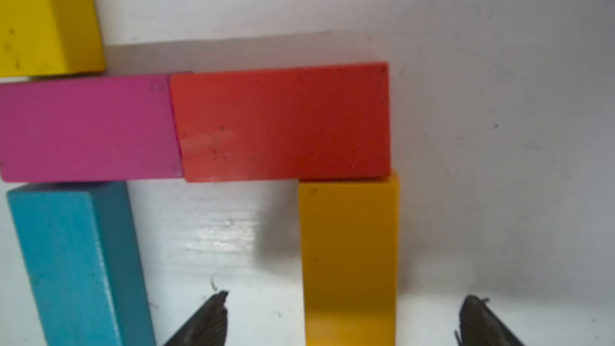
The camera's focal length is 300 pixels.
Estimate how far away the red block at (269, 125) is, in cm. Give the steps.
Actual size ≈ 6.1 cm
Edges: (177, 131), (389, 119)
Apparent size = sqrt((389 - 177)^2 + (131 - 119)^2) = 212 px
Depth = focal length * actual size / apparent size = 300 * 6.1 / 212 = 8.6 cm
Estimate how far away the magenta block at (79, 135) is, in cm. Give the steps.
Actual size ≈ 3.0 cm
Edges: (77, 78), (82, 181)
Apparent size = sqrt((82 - 77)^2 + (181 - 78)^2) = 103 px
Depth = focal length * actual size / apparent size = 300 * 3.0 / 103 = 8.7 cm
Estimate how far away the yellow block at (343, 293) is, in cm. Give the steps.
Actual size ≈ 2.7 cm
Edges: (304, 293), (395, 293)
Apparent size = 395 - 304 = 91 px
Depth = focal length * actual size / apparent size = 300 * 2.7 / 91 = 8.9 cm
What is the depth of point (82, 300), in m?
0.104
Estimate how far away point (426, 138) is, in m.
0.095
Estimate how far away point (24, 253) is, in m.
0.102
